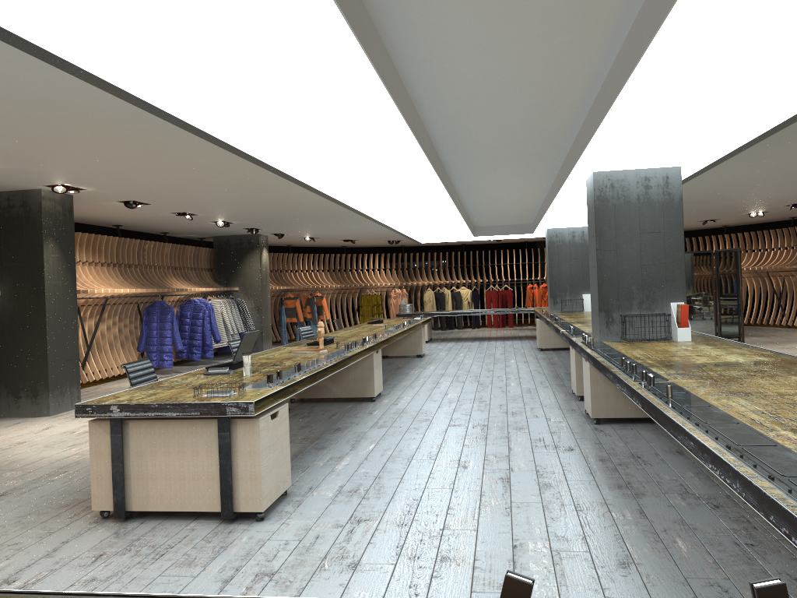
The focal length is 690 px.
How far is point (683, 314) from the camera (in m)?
7.02
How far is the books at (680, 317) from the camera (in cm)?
704.8
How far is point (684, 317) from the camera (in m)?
7.02
